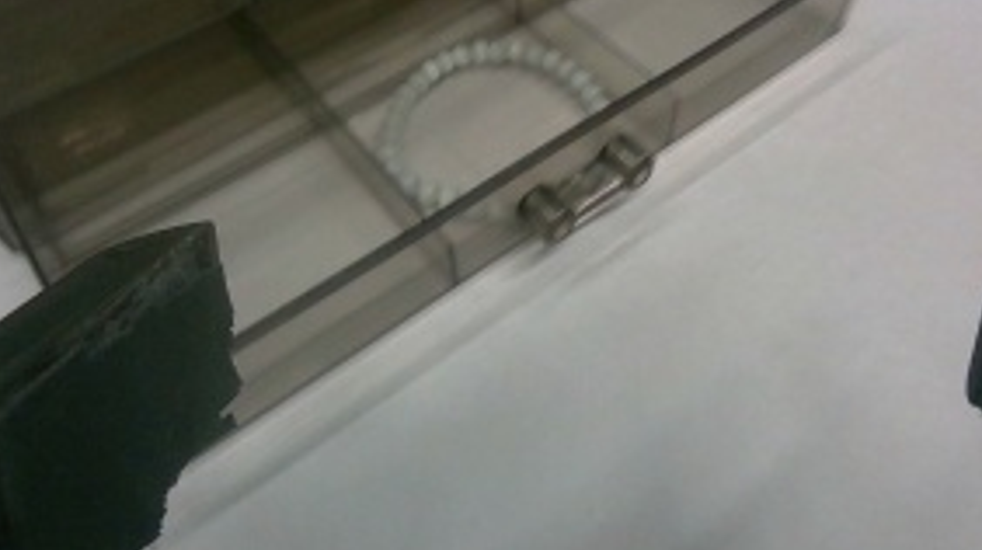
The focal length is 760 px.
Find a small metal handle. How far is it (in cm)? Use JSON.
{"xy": [558, 207], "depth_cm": 17.6}
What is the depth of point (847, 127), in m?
0.21
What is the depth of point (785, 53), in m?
0.22
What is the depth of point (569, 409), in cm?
16.5
